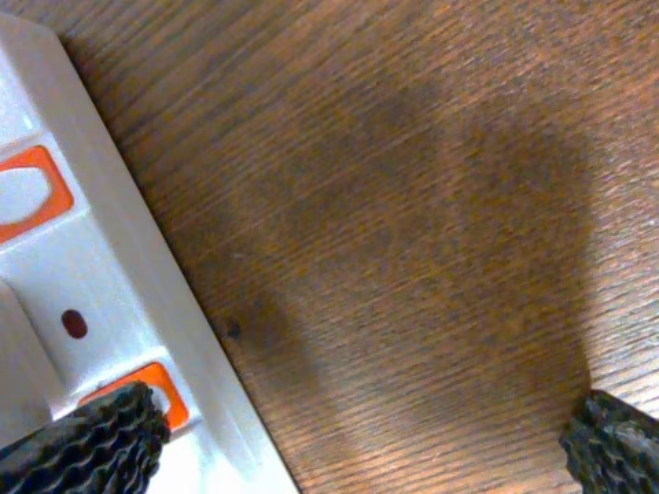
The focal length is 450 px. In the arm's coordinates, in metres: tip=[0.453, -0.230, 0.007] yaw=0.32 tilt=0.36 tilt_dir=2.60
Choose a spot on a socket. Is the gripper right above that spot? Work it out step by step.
Socket: at (29, 297)
Where the gripper would land: (382, 379)
Error right in the picture ~ -0.073 m
Error up in the picture ~ 0.022 m
Picture right, in the arm's axes = (cos(yaw), sin(yaw)) = (cos(0.32), sin(0.32)) = (0.949, 0.315)
Picture up, in the arm's axes = (-sin(yaw), cos(yaw)) = (-0.315, 0.949)
Move = error right * picture right + error up * picture up = -0.073 * (0.949, 0.315) + 0.022 * (-0.315, 0.949) = (-0.076, -0.002) m
New position = tip + move = (0.453, -0.230) + (-0.076, -0.002) = (0.377, -0.232) m
Length of the move = sqrt((-0.076)**2 + (-0.002)**2) = 0.076 m
Lined up (within 0.02 m)? 0.076 >= 0.02, so no
